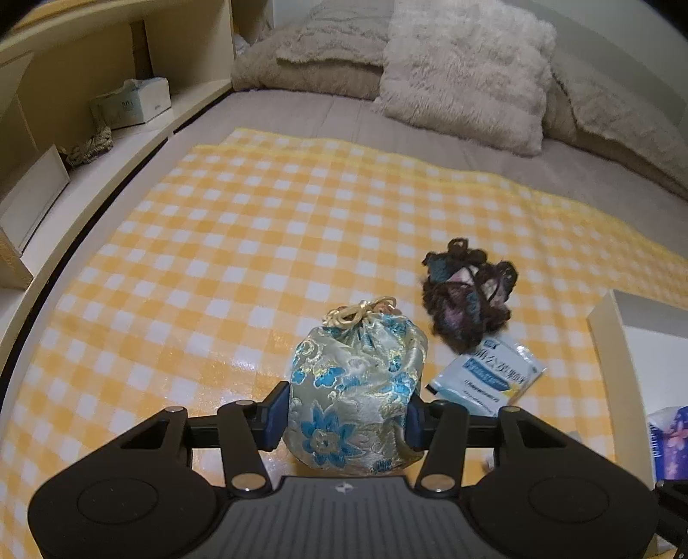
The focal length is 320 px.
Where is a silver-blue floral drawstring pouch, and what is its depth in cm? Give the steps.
Location: (357, 369)
Opposite edges: (291, 382), (419, 388)
Span in pixels = sqrt((419 - 291)^2 + (388 - 382)^2) = 128 px
Physical span: about 5.3 cm
Depth = focal length * physical span / span in pixels = 320 * 5.3 / 128 = 13.2 cm
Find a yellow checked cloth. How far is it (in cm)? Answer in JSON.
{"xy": [266, 231], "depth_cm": 31.7}
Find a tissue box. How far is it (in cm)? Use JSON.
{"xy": [137, 101], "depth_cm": 40.2}
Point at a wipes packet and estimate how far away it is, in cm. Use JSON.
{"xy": [486, 379], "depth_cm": 23.4}
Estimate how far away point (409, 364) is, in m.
0.13
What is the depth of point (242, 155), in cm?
40.1
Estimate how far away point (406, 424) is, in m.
0.12
